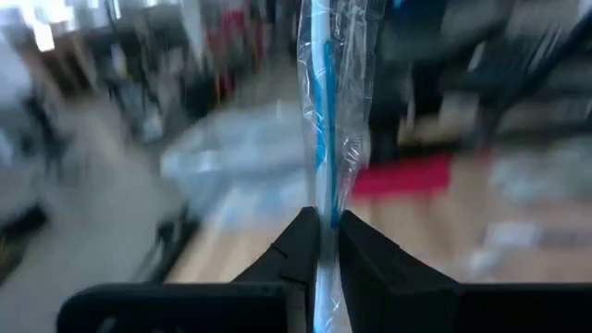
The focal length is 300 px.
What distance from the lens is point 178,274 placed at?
1.514 feet

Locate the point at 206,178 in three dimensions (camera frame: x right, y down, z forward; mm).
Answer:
(-144, 15, 470)

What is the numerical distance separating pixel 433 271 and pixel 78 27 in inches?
181.46

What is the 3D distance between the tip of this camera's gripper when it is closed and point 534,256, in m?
0.36

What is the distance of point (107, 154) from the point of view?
12.970 ft

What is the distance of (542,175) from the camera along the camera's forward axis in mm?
454

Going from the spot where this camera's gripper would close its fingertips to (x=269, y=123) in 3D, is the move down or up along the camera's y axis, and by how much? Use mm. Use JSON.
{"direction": "up", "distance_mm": 108}

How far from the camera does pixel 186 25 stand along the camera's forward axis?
3.88 m

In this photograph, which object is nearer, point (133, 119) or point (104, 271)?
point (104, 271)

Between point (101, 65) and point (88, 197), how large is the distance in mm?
1748

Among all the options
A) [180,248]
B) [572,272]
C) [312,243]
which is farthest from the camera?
[180,248]

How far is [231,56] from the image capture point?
4204mm

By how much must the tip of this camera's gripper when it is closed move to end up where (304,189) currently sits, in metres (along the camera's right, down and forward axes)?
(0.002, 0.020, 0.475)

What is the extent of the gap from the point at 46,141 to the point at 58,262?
2.34m

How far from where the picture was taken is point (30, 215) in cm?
259.1

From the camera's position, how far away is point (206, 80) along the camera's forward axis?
418.6 cm

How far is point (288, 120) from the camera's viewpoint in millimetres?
576

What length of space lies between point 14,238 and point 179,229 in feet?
9.59

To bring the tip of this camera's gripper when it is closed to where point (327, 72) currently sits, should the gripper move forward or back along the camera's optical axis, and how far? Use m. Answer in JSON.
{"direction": "back", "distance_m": 0.019}

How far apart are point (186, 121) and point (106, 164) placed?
115.1cm

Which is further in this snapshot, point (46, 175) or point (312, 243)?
point (46, 175)

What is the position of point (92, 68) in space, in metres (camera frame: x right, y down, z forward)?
(-2.536, -1.238, 3.653)

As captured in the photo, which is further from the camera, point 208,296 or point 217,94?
point 217,94

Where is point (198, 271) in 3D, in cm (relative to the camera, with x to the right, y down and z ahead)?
(-15.4, 15.7, 45.7)

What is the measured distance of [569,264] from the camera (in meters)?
0.32

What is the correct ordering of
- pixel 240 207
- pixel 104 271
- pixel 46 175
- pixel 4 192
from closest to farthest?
pixel 240 207 < pixel 104 271 < pixel 4 192 < pixel 46 175

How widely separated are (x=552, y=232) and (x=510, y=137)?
251 millimetres
